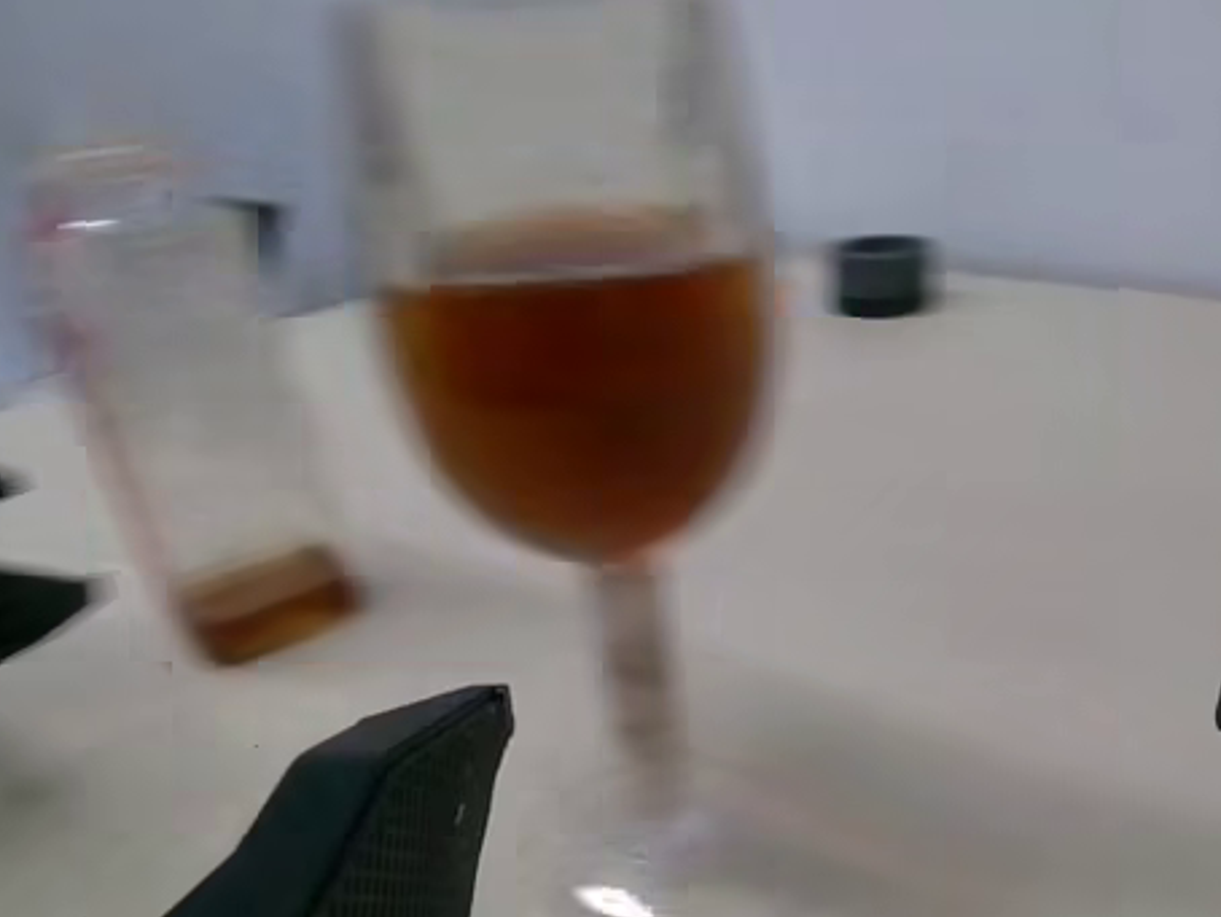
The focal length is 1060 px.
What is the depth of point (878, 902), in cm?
23.5
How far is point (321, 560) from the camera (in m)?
0.370
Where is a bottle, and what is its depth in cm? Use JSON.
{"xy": [192, 423], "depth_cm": 33.7}
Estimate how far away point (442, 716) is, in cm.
8.9
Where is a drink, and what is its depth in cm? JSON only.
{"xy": [264, 606], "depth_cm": 35.7}
